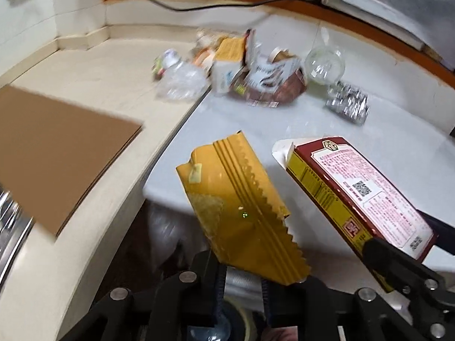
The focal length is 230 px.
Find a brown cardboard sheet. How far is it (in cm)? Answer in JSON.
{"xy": [79, 143], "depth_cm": 21.0}
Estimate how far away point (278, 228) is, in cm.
8.1
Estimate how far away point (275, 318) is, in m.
0.066
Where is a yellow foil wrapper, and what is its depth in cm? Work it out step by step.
Position in the image: (241, 212)
Edge pixels: (205, 234), (280, 198)
Span in the image = sqrt((280 - 205)^2 + (234 - 198)^2) = 83 px
Real span: about 3.2 cm
Distance from the camera = focal length * real span / span in the image = 230 * 3.2 / 83 = 8.9 cm
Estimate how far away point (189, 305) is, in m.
0.067
